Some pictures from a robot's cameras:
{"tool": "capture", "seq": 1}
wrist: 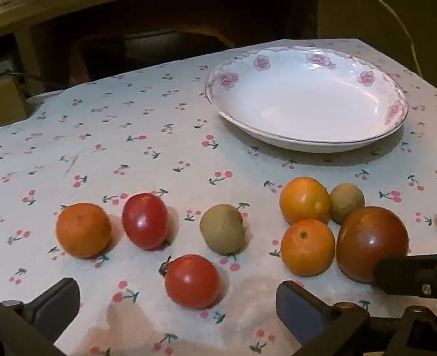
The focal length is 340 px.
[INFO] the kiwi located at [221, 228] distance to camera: 7.4 in.
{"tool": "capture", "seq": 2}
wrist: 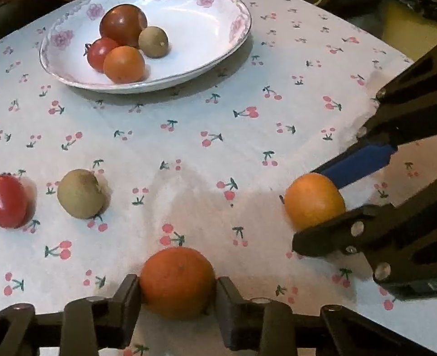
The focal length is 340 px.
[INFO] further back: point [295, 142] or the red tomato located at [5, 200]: Point [295, 142].
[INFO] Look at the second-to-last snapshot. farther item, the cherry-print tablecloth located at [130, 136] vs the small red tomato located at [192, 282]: The cherry-print tablecloth.
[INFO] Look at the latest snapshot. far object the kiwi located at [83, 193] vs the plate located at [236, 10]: The plate.
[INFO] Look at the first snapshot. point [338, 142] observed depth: 8.7 in.
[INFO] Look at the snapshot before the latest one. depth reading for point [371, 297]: 6.5 in.
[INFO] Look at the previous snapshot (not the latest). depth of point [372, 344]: 3.2 in.
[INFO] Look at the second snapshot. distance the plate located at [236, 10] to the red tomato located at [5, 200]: 9.5 in.
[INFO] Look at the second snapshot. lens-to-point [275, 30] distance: 12.1 in.
